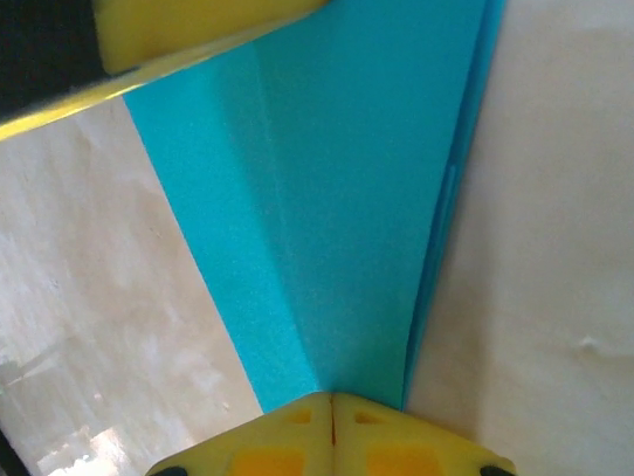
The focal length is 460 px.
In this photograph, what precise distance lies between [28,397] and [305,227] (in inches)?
9.95

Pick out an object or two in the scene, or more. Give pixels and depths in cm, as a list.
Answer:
- paper (340, 193): 7.9 cm

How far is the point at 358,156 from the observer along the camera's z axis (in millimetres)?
74

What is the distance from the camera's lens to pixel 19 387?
0.879 ft

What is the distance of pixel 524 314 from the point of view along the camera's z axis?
0.209 feet

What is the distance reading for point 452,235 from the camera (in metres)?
0.068

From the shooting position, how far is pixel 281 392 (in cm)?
10.3

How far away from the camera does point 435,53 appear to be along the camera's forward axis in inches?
2.42

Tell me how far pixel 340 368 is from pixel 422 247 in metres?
0.032

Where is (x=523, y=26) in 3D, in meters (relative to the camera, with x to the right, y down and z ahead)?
(0.025, -0.026, 0.056)

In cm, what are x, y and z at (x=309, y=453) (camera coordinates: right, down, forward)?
(-0.1, 3.2, 6.8)

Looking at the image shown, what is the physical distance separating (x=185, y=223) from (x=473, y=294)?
0.236 ft

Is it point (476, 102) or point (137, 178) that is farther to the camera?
point (137, 178)

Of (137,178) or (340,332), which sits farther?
(137,178)

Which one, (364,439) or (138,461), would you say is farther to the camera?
(138,461)

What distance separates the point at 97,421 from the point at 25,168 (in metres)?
0.106

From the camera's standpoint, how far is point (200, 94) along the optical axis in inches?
3.75

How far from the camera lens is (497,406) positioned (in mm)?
70
